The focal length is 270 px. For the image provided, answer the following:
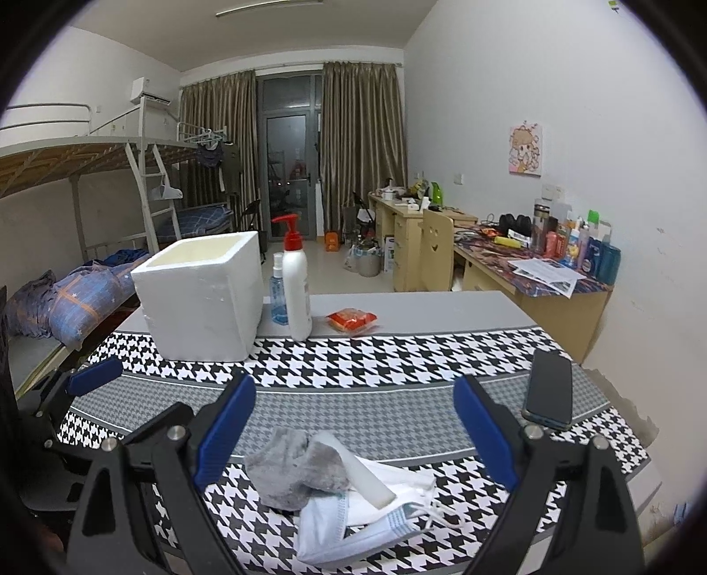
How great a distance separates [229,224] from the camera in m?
3.374

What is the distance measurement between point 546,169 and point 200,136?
10.642 ft

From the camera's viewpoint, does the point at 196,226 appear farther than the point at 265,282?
Yes

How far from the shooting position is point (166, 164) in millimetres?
2752

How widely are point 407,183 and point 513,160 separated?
7.902 ft

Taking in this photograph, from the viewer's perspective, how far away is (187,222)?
9.475ft

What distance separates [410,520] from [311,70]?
14.311 ft

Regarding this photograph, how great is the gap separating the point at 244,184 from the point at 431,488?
3964 mm

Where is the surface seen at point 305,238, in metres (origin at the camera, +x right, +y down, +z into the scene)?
(-0.719, -0.741, 4.020)

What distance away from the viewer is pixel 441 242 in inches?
43.97

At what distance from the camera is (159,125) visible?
8.176 ft

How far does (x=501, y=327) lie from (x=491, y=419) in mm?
450

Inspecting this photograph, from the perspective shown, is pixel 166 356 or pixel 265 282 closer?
pixel 166 356

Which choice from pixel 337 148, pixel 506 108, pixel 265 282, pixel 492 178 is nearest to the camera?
pixel 506 108

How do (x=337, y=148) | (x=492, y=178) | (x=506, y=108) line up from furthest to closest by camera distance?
(x=337, y=148)
(x=492, y=178)
(x=506, y=108)

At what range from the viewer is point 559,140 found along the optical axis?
2.867ft

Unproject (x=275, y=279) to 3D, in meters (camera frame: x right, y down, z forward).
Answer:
(-0.133, -0.014, 0.453)

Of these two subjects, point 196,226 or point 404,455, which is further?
point 196,226

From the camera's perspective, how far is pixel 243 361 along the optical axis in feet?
1.235

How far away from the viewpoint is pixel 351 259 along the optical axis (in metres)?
2.708

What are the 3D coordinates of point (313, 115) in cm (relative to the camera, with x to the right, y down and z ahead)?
(-57.4, -248.0, 331.1)

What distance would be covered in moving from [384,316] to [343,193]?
3381 mm

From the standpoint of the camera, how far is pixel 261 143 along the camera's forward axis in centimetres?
335.7
